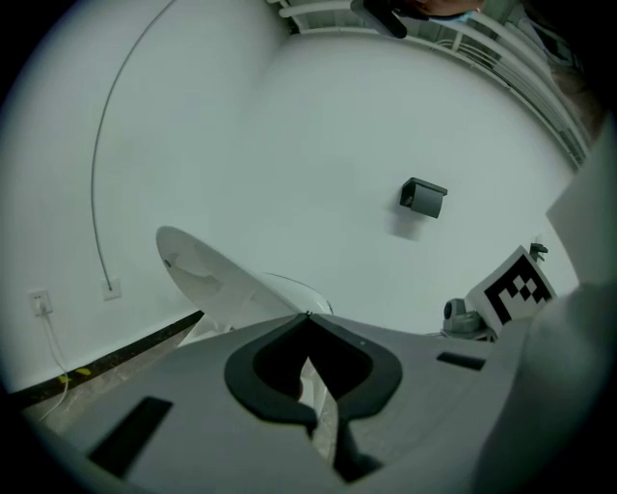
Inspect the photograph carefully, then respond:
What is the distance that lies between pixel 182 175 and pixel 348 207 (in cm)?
86.8

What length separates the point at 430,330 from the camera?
567 mm

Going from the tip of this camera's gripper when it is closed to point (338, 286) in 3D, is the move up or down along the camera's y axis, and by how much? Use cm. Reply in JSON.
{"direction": "down", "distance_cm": 14.8}

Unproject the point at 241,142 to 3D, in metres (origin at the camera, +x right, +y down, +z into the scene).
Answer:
(-0.437, -0.670, 0.790)

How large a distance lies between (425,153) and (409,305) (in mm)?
763

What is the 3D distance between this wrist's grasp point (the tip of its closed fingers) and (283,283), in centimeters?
35.3

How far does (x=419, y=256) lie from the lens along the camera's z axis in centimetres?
58.3

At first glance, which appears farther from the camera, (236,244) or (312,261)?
(236,244)

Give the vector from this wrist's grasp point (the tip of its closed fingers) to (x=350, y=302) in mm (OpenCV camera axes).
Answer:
(199, 231, 559)

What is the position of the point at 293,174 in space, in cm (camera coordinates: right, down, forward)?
(-7.6, -36.7, 71.4)

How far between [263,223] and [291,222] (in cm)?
16.2

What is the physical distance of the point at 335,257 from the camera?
679 millimetres

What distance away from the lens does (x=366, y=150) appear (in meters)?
0.617

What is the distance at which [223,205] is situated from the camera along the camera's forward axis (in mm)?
833

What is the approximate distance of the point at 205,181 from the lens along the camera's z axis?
2.390 ft

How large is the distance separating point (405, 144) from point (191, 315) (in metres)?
1.609

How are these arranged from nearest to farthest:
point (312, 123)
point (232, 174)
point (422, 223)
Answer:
point (422, 223) < point (312, 123) < point (232, 174)

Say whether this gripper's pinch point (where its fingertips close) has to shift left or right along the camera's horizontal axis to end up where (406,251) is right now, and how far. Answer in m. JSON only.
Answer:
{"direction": "right", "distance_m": 0.446}

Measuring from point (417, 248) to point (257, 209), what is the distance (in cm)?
83.8

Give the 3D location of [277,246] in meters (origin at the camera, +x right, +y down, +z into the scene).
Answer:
(-0.162, 0.011, 0.750)

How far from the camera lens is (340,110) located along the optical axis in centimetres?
63.2

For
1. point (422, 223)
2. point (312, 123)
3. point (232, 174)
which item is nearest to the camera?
point (422, 223)

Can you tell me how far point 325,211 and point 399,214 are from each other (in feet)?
1.147

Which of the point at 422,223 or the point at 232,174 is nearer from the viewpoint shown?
the point at 422,223

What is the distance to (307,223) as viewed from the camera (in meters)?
0.707

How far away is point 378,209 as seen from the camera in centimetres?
62.3

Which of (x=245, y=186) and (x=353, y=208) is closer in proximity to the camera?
(x=353, y=208)
